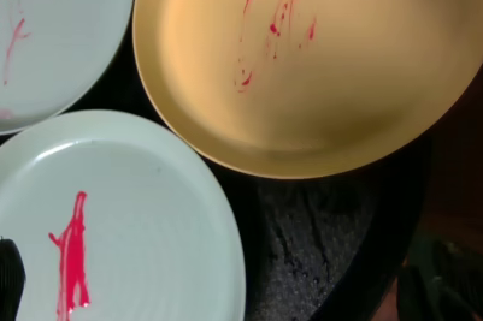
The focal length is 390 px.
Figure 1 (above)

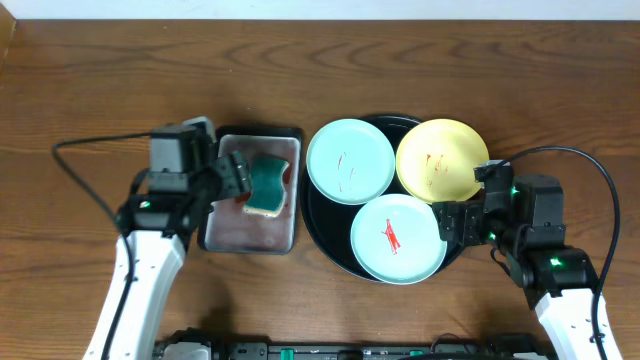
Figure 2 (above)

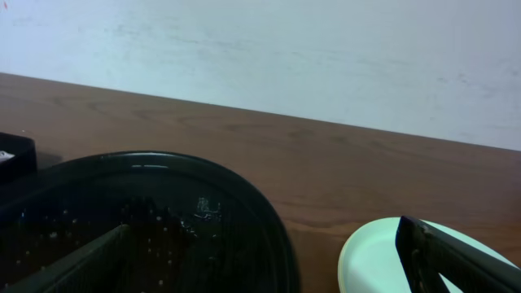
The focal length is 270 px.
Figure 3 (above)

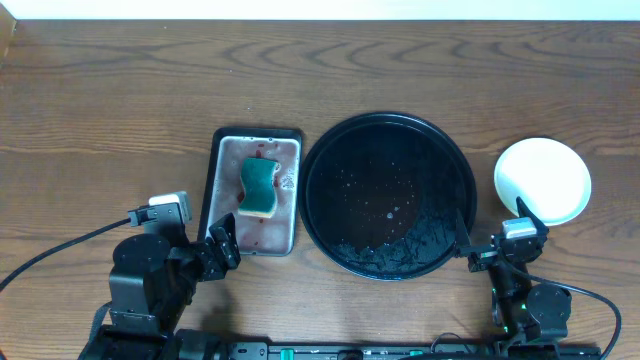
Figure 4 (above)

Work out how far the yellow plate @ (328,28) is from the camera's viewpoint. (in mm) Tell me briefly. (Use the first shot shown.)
Maybe 206 millimeters.
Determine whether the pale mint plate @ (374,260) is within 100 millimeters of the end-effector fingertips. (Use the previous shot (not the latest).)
no
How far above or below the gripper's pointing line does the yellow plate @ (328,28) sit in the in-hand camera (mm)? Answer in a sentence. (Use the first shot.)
It's 31 millimeters up.
